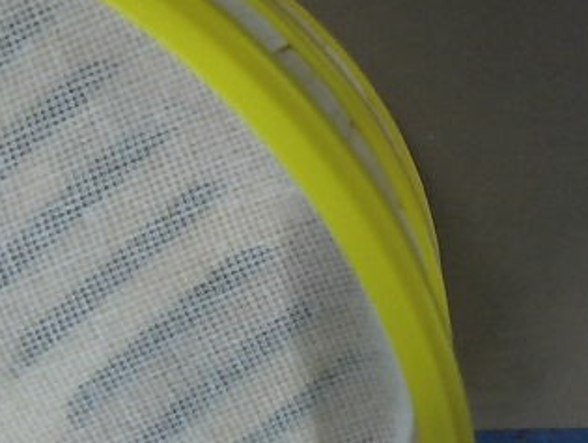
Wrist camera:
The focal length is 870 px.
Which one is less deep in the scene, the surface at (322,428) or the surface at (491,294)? The closer one is the surface at (322,428).
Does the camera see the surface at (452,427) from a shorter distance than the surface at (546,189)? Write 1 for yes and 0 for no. 1
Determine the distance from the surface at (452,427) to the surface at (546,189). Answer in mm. ~118 mm
